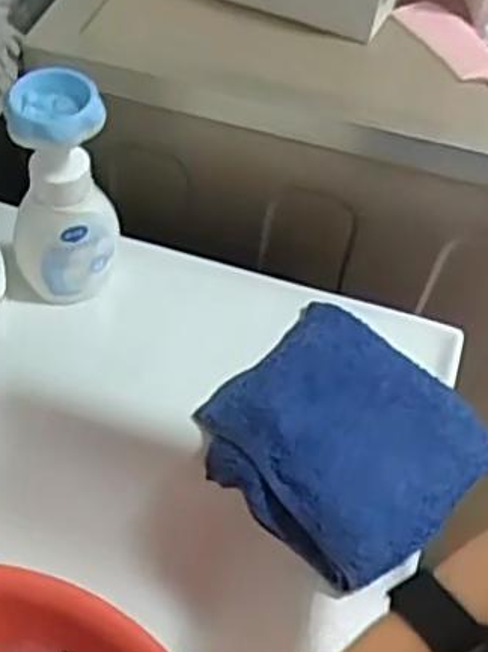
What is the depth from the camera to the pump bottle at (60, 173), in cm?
66.1
